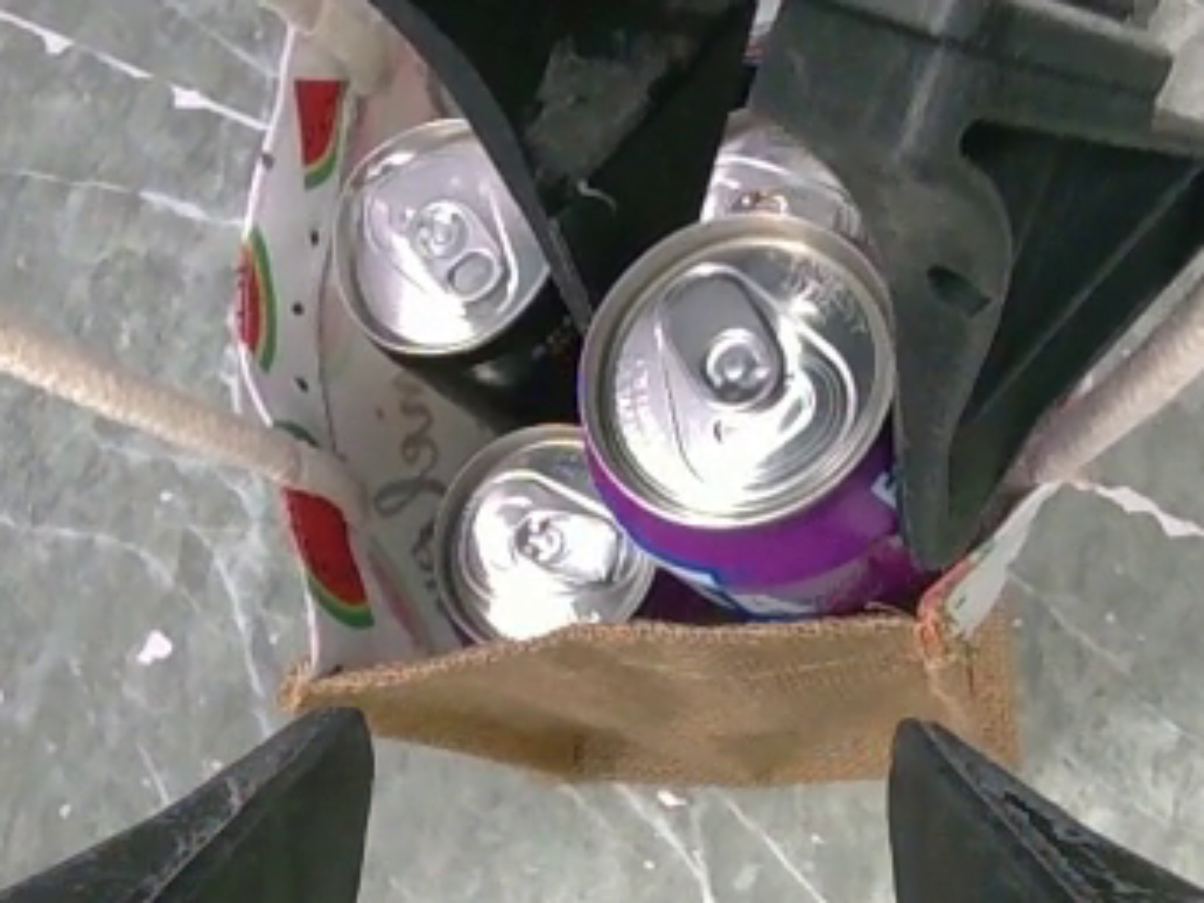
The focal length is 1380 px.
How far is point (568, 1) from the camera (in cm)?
20.6
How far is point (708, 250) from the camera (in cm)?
22.8
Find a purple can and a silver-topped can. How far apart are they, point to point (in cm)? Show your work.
Purple can: at (740, 341), depth ~ 22.1 cm
Silver-topped can: at (439, 260), depth ~ 29.0 cm
Gap across the image ~ 6.5 cm
Depth gap = 29.0 - 22.1 = 6.9 cm
Straight-line distance = sqrt(gap across the image**2 + depth gap**2) = sqrt(6.5**2 + 6.9**2) = 9.5 cm
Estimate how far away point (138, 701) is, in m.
0.47
